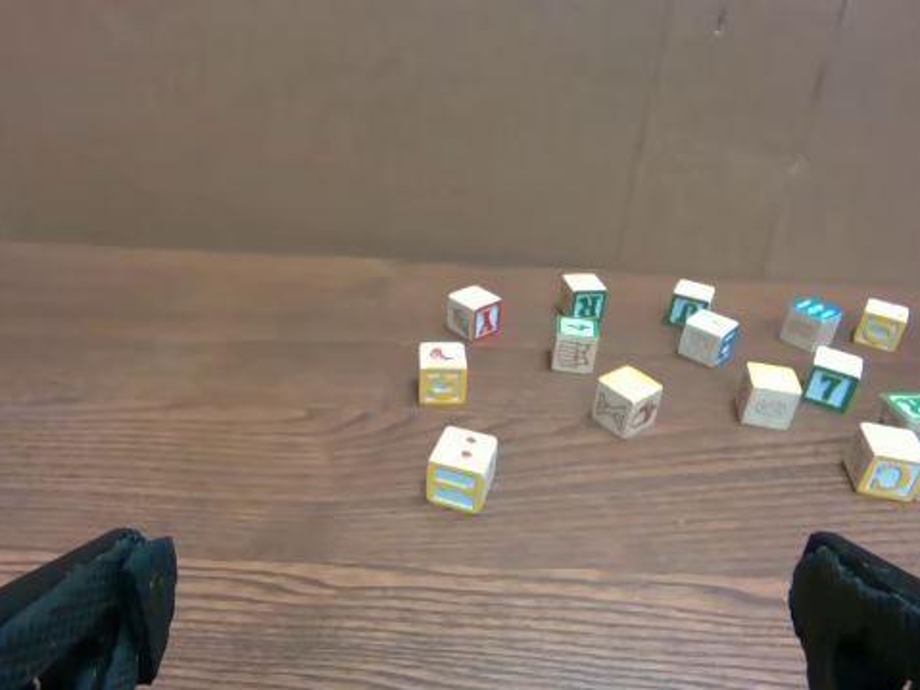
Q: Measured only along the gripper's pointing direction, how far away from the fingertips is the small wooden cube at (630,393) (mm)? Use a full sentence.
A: Along the gripper's pointing direction, the small wooden cube at (630,393) lies ahead of the fingertips by 261 mm.
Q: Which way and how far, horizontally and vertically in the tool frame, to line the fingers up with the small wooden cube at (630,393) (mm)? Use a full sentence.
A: To line the gripper up with the small wooden cube at (630,393) in its own frame, it should move 105 mm right and 122 mm down.
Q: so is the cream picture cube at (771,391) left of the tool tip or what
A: no
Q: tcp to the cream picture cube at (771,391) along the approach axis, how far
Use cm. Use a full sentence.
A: The axial distance from the jaws to the cream picture cube at (771,391) is 27.3 cm.
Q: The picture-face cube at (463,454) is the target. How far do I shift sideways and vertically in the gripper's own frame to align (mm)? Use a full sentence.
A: Aligning the claw with the picture-face cube at (463,454) in the gripper frame takes 3 mm right and 121 mm down.
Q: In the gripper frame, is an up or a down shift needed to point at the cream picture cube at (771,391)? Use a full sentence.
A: For pointing at the cream picture cube at (771,391), the required vertical shift in the gripper's frame is down.
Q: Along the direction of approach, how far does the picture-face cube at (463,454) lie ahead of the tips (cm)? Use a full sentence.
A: In the gripper's forward direction, the gap from the tips to the picture-face cube at (463,454) measures 19.7 cm.
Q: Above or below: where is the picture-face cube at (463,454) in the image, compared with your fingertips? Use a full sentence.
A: In the image, the picture-face cube at (463,454) is above the fingertips.
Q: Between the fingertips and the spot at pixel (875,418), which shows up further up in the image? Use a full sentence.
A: The spot at pixel (875,418) is further up in the image.
